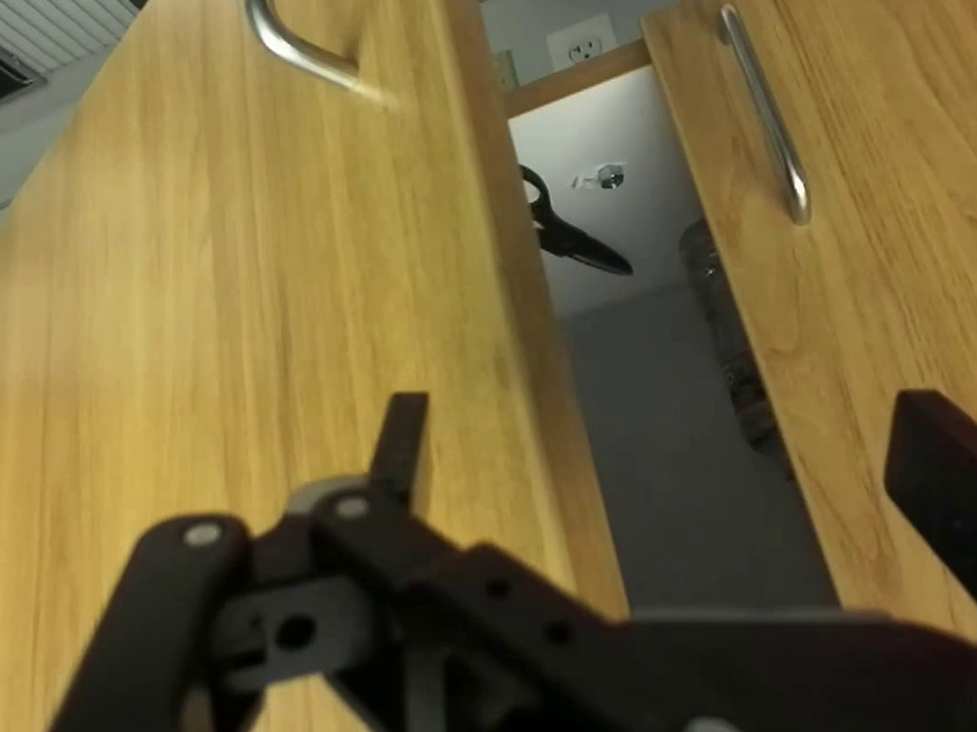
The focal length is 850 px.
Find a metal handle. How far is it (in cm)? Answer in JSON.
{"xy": [797, 195], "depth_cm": 34.7}
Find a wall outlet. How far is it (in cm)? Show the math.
Location: (581, 38)
Opposite edges: (550, 54), (612, 29)
Size in pixels = sqrt((612 - 550)^2 + (54 - 29)^2) = 67 px
Physical size ≈ 6.7 cm
Distance from the camera = focal length * physical size / size in pixels = 850 * 6.7 / 67 = 85.0 cm
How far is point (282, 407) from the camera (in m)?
0.24
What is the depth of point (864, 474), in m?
0.32
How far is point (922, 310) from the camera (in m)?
0.34
